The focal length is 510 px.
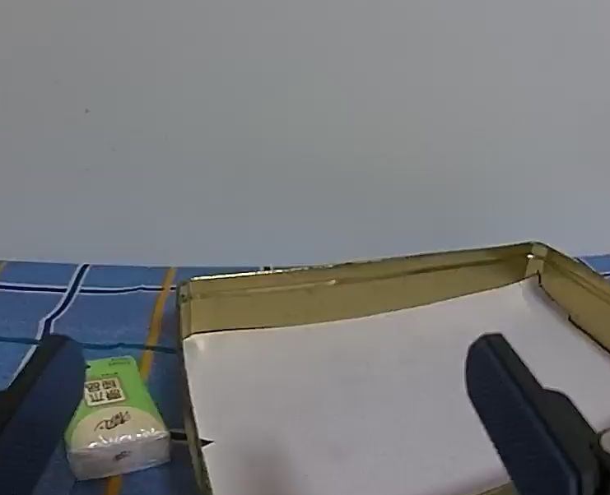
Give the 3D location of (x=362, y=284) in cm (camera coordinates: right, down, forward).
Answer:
(3.9, 2.6, 34.1)

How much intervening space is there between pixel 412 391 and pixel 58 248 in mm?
313

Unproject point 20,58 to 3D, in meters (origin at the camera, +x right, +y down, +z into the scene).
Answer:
(-0.218, -0.141, 0.322)

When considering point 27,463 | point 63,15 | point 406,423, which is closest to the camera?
point 27,463

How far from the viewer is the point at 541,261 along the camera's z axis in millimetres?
365

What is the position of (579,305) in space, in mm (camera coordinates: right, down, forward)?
(198, 46, 325)

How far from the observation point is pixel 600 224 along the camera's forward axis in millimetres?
462

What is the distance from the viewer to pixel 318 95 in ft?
1.228

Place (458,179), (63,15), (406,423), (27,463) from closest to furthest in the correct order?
(27,463) → (406,423) → (63,15) → (458,179)

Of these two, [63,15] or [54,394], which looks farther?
[63,15]

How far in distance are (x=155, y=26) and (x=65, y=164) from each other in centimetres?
13.3

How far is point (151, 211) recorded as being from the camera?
0.400 metres

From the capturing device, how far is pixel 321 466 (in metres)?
0.226

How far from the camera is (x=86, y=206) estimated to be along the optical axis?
39.0 cm

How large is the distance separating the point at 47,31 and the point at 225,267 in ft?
0.799

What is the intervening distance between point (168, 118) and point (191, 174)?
49 millimetres

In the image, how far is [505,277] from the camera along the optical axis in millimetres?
378

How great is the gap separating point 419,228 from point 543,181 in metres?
0.130

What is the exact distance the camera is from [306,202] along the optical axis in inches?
16.28

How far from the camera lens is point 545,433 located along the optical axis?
3.19 inches

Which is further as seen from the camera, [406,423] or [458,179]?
[458,179]

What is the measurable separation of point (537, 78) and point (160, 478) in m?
0.408

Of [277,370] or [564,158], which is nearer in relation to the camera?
[277,370]
